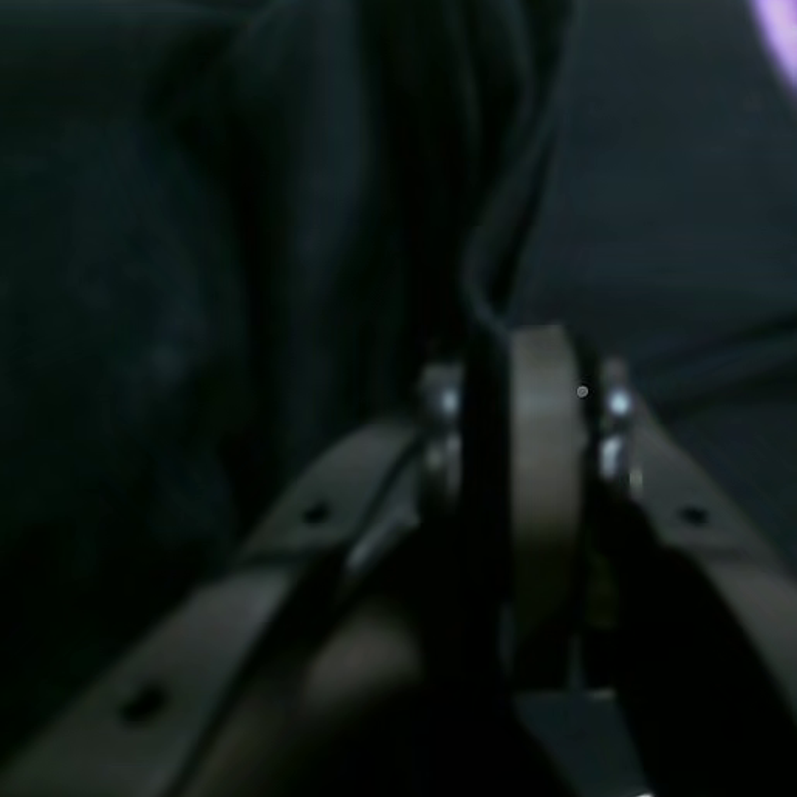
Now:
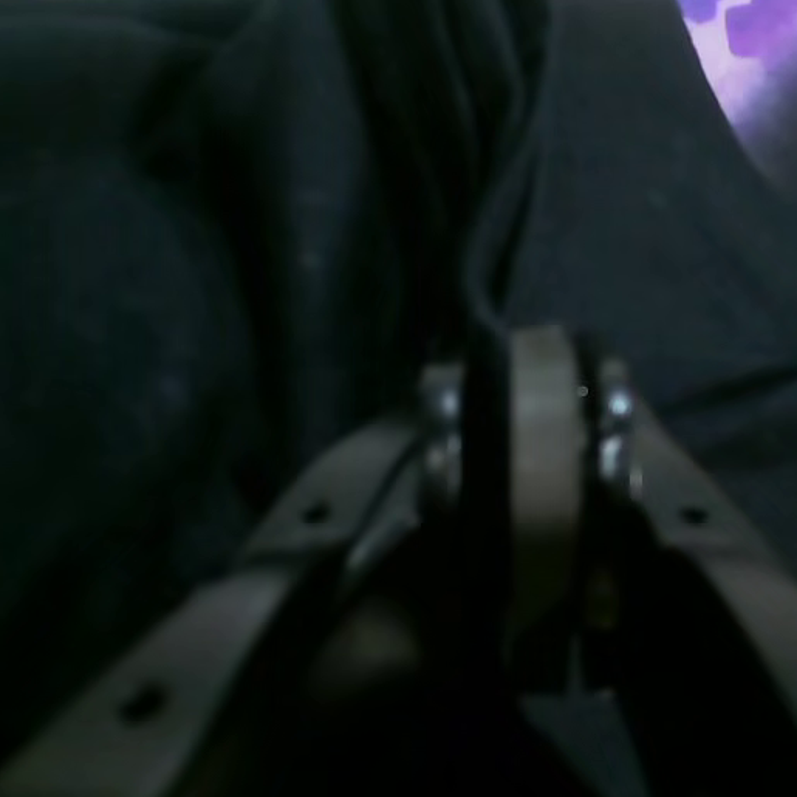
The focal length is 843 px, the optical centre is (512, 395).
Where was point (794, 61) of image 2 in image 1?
out of view
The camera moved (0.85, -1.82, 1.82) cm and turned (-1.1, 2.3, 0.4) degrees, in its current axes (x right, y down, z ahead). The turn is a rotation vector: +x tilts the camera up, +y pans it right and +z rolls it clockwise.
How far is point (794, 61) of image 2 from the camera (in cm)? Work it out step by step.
In image 1: out of view, so can't triangulate
Estimated depth ≈ 19.2 cm
